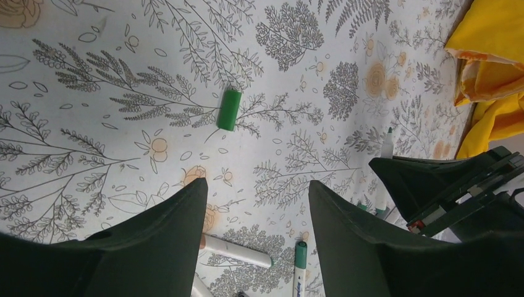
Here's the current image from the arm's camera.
Q1. fingertips—the green cap at (301,247) distance?
A1. I'd put it at 181 mm.

Q2. How far am I from the yellow cloth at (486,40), measured at the fingertips?
A2. Roughly 425 mm.

